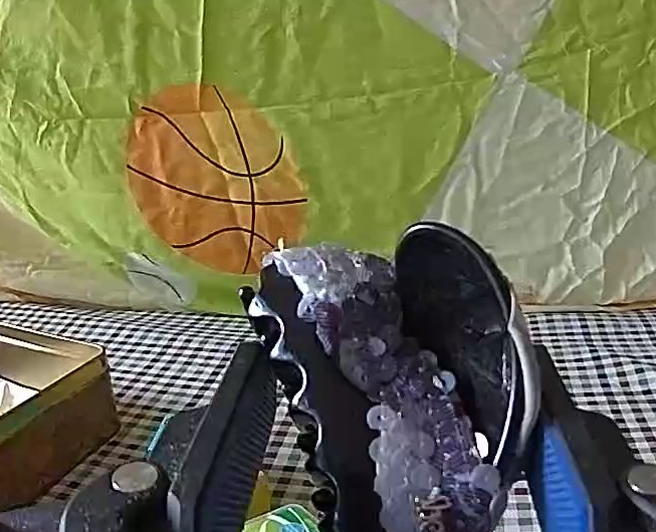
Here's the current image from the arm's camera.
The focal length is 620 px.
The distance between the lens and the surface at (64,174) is 514 millimetres.
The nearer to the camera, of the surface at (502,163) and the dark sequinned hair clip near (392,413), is the dark sequinned hair clip near (392,413).
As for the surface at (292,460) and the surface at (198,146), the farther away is the surface at (198,146).
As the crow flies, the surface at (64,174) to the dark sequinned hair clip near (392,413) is 493 millimetres.
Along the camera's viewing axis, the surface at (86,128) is 499 millimetres out.
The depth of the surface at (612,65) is 452 millimetres.
